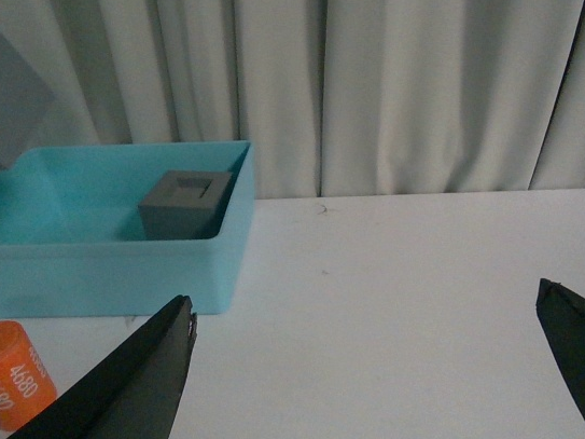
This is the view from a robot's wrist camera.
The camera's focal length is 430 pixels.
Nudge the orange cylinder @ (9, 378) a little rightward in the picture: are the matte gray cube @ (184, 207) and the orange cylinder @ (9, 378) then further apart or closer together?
closer together
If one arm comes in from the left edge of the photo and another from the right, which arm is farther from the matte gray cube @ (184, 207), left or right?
right
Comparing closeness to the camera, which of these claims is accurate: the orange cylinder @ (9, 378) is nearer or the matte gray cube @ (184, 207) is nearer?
the orange cylinder is nearer
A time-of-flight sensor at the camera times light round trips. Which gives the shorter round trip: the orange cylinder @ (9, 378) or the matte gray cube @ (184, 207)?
the orange cylinder
